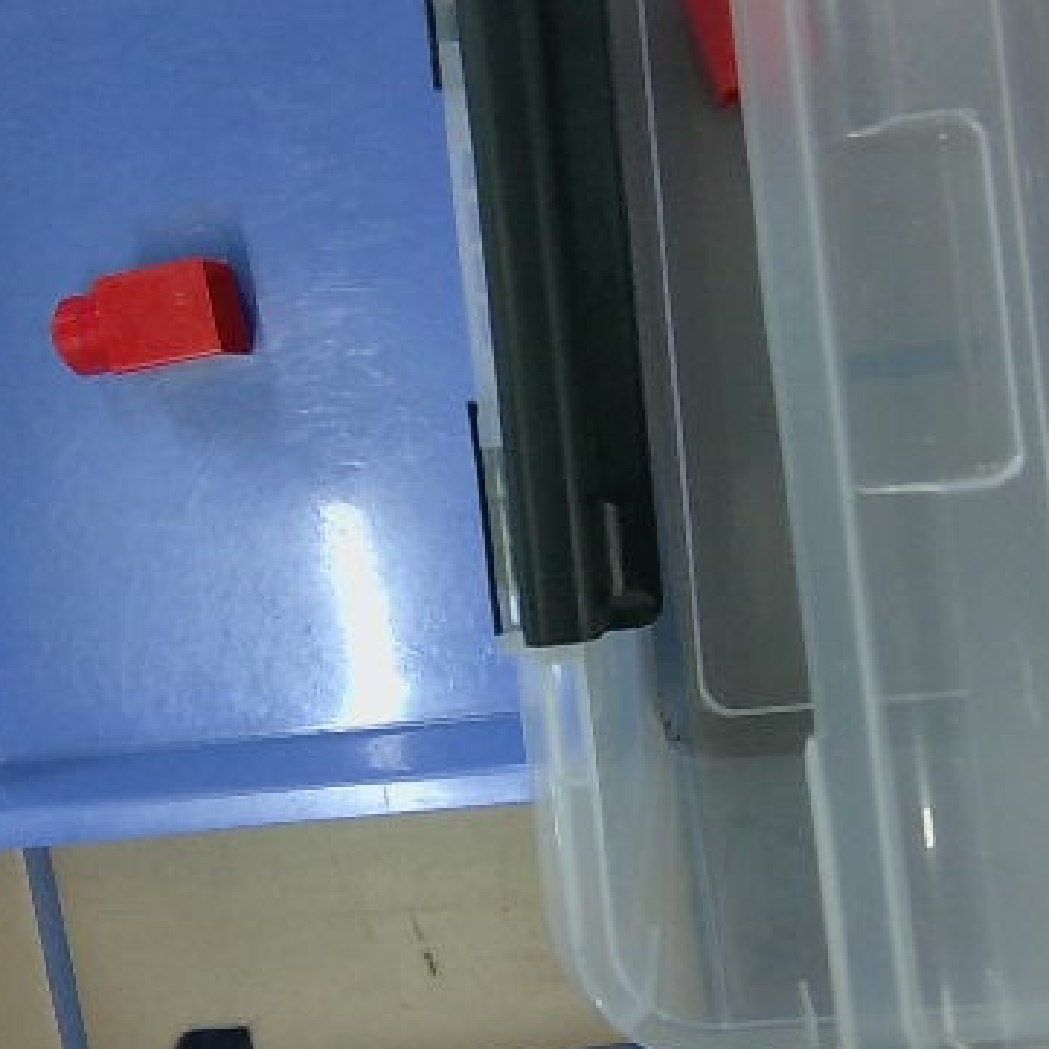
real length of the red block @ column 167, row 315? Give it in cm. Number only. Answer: 6.0
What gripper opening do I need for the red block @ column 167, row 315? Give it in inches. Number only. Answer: 1.2
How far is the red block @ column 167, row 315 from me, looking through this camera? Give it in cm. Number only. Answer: 43.4
